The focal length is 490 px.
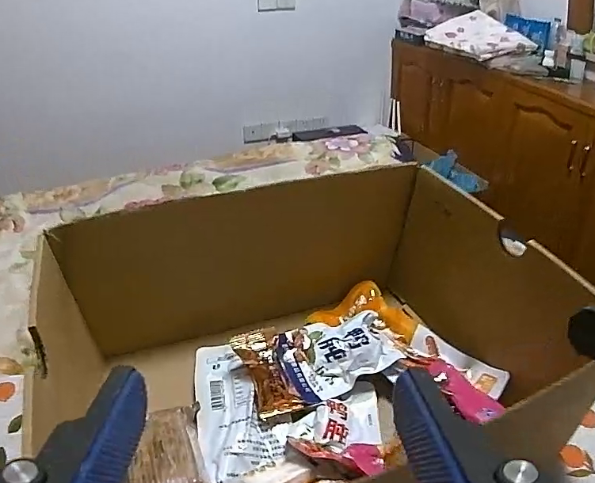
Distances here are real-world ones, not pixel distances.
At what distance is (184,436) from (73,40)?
185.7 centimetres

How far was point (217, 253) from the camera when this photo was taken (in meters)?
0.364

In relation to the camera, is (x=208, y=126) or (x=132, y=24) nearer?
(x=132, y=24)

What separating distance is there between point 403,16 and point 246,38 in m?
0.766

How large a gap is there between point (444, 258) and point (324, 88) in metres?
1.971

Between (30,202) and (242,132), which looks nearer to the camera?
(30,202)

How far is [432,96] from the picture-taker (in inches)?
79.88

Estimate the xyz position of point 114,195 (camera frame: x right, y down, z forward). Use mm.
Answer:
(-482, -122, 1222)

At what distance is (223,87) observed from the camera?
202.4cm

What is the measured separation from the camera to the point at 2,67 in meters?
1.589

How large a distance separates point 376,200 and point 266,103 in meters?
1.850

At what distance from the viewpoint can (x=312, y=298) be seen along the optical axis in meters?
0.421

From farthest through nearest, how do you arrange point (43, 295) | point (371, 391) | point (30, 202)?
1. point (30, 202)
2. point (371, 391)
3. point (43, 295)

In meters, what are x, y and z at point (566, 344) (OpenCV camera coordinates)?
(0.170, 0.063, 0.268)

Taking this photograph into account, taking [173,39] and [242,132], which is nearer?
[173,39]

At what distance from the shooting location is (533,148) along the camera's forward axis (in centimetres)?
154.7

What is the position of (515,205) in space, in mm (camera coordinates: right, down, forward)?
(826, -138, 1715)

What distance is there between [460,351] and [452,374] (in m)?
0.051

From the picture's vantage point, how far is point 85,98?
1803mm

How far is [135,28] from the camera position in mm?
1745

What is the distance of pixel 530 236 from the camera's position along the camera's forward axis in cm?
167.3

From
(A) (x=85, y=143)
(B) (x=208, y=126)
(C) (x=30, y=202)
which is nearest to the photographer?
(C) (x=30, y=202)

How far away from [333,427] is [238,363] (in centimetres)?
8.6
